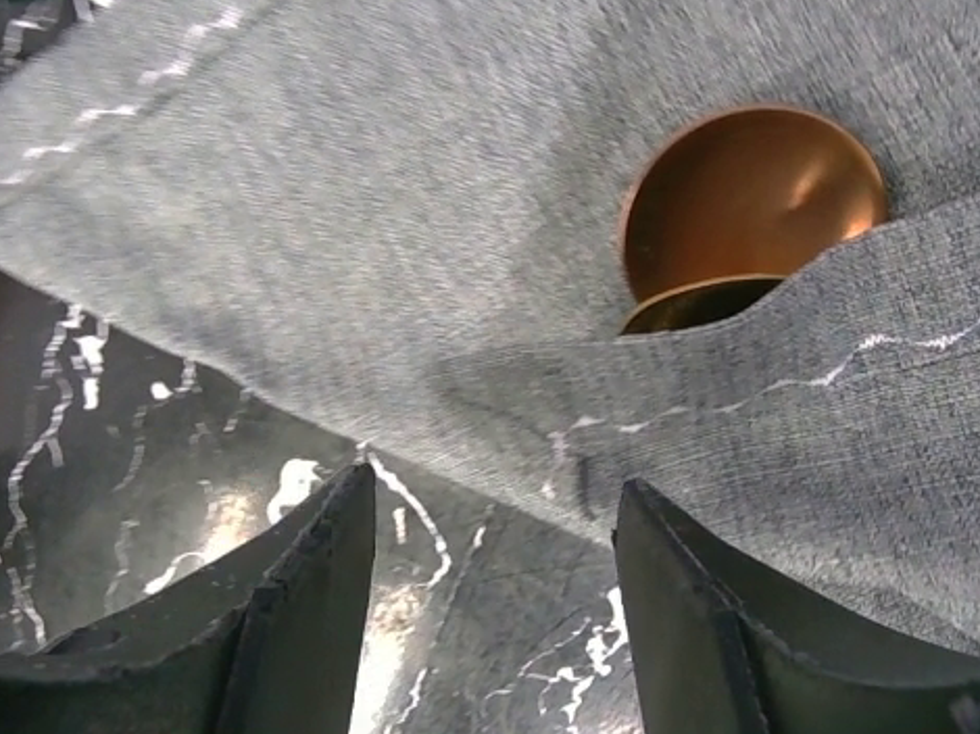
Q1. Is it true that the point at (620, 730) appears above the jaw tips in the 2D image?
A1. No

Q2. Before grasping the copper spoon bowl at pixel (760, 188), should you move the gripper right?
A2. Yes

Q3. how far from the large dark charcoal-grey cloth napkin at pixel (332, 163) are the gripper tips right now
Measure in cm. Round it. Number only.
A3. 10

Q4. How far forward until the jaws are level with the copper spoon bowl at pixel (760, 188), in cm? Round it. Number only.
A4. 5

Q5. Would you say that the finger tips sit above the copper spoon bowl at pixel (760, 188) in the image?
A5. No

